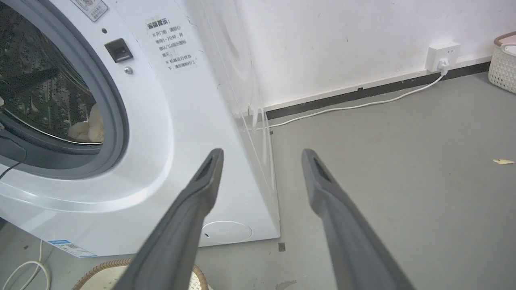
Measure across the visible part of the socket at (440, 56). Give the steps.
Physical size ≈ 10.7 cm
Endpoints: (426, 59), (458, 54)
Apparent size = sqrt((458 - 426)^2 + (59 - 54)^2) = 32 px
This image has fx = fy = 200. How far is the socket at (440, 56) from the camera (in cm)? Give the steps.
Depth = focal length * physical size / apparent size = 200 * 10.7 / 32 = 66.9 cm
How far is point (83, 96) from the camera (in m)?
0.499
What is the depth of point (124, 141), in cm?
30.0
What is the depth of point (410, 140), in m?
0.601
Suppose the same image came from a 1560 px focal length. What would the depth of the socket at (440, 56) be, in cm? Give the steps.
Depth = focal length * physical size / apparent size = 1560 * 10.7 / 32 = 521.6 cm
